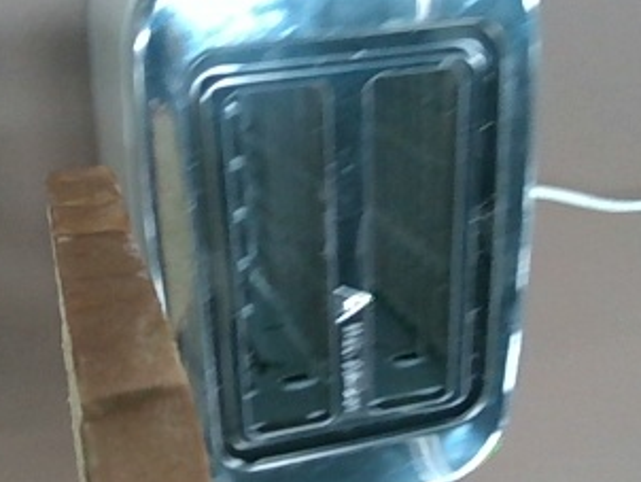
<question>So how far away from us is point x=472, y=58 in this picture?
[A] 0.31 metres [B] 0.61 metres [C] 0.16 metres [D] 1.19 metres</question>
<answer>A</answer>
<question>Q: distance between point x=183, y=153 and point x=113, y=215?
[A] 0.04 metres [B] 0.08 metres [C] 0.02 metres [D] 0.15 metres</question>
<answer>B</answer>
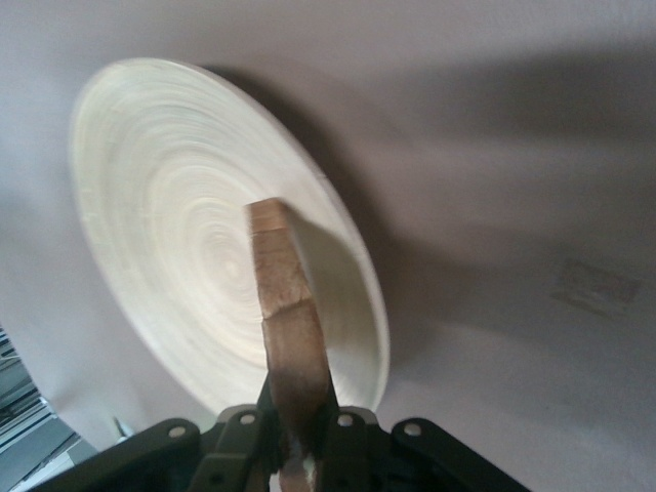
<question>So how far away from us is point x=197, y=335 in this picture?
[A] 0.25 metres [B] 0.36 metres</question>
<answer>B</answer>
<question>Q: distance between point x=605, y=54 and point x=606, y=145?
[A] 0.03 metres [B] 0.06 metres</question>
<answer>A</answer>
